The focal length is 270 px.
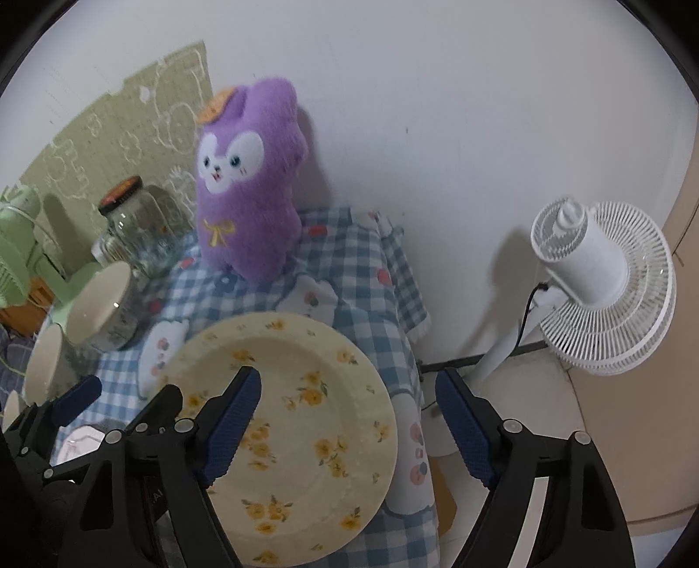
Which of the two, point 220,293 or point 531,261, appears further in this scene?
point 531,261

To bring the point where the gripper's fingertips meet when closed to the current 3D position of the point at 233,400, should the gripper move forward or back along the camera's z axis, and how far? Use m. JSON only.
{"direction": "back", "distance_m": 0.044}

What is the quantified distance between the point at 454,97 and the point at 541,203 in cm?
26.6

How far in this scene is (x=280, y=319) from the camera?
22.4 centimetres

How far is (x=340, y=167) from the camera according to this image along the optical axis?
1.071ft

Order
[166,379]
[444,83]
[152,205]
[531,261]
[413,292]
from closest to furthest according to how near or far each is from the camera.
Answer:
[166,379], [444,83], [152,205], [413,292], [531,261]

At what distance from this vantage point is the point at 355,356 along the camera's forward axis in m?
0.20

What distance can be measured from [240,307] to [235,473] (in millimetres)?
169

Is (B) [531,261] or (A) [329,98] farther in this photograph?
(B) [531,261]

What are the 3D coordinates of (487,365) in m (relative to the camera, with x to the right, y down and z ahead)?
(0.291, 0.137, 0.495)

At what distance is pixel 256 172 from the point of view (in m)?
0.22

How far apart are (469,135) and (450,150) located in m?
0.04

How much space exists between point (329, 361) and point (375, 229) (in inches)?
8.09

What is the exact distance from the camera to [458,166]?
0.33 m

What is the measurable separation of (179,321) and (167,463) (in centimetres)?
26.4

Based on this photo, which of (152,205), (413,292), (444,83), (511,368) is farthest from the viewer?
(511,368)

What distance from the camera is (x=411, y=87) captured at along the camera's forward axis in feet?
0.78

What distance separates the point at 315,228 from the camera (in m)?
0.34

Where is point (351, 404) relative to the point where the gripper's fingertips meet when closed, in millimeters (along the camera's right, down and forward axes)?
(2, 38, 52)

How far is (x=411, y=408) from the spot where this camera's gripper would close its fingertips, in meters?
0.10

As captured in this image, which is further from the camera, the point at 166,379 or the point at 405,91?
the point at 405,91

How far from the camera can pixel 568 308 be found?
1.044 feet

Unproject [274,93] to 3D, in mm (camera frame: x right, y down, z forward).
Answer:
(-71, -200, 197)

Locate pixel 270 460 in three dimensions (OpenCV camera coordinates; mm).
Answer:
(-60, 125, 177)

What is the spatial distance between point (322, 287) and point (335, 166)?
6.68 inches

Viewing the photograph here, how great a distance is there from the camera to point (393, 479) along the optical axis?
16.3cm

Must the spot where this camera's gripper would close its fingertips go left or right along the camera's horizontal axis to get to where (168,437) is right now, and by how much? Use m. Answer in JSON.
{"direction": "left", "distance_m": 0.057}
